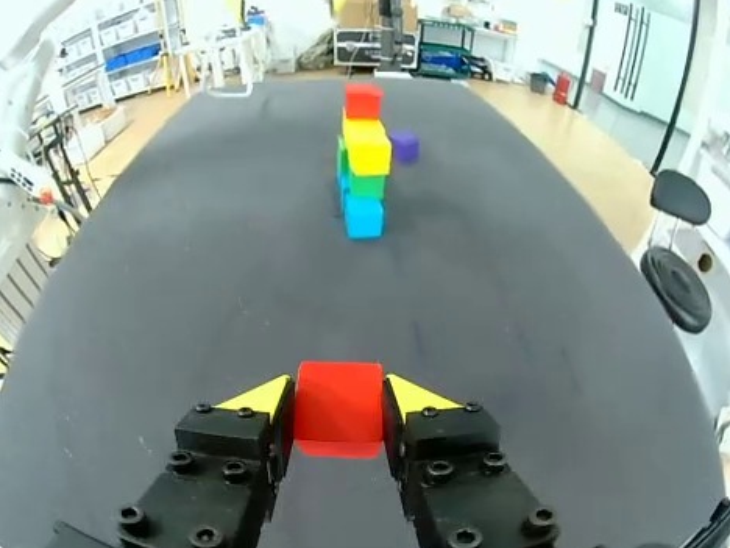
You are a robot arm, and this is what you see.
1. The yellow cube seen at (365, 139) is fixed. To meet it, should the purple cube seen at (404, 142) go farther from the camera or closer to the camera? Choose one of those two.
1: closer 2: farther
1
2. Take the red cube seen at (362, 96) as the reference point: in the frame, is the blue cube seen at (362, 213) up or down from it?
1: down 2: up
1
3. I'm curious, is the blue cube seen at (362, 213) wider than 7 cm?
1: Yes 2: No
2
